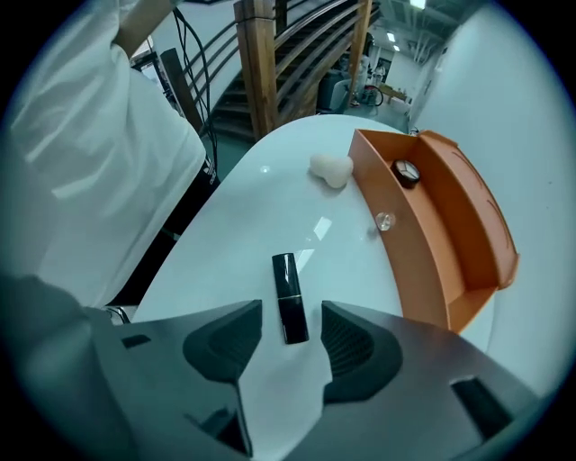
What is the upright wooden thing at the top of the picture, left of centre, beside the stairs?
A wooden post

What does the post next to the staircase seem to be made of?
It seems to be made of wood.

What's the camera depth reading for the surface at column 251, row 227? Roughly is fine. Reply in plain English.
Somewhere near 0.15 metres.

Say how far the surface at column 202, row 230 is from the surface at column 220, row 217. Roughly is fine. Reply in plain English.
~0.03 metres

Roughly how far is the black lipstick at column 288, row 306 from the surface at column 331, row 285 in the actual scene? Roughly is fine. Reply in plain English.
approx 0.05 metres

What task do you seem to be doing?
Picking up the small black tube

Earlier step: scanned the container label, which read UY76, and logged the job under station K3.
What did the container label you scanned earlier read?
UY76

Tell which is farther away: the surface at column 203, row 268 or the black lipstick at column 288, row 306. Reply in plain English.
The surface at column 203, row 268 is farther.

